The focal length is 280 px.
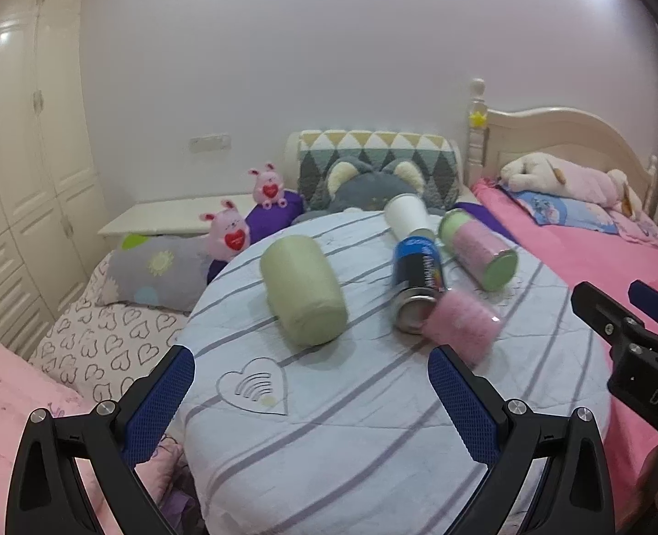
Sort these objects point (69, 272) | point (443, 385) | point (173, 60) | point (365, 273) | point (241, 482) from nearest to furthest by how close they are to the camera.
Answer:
point (443, 385) < point (241, 482) < point (365, 273) < point (173, 60) < point (69, 272)

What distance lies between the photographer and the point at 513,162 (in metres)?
1.03

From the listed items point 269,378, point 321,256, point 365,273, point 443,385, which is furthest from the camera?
point 365,273

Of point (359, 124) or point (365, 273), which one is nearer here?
point (365, 273)

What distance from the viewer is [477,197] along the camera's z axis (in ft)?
3.63

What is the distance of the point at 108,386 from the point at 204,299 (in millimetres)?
667

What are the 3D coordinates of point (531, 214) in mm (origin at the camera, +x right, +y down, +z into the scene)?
(791, -202, 876)

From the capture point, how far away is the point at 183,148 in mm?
1250

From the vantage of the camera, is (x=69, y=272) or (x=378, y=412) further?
(x=69, y=272)

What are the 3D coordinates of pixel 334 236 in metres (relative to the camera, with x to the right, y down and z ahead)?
(0.010, -0.051, 0.464)

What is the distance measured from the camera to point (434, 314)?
252 millimetres

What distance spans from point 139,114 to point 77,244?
893 mm

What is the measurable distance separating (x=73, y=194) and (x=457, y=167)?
2107mm

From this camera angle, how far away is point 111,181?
1364 millimetres

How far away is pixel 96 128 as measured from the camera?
114.9 centimetres

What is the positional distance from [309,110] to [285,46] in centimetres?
32.8

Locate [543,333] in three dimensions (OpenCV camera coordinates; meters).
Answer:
(0.262, 0.079, 0.262)

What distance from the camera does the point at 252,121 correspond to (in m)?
1.16

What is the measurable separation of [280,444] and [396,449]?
90 mm

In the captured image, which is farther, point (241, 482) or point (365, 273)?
point (365, 273)

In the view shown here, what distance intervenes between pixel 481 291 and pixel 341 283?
0.19 meters

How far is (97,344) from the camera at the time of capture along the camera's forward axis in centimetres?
74.5

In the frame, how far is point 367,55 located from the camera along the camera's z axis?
945mm
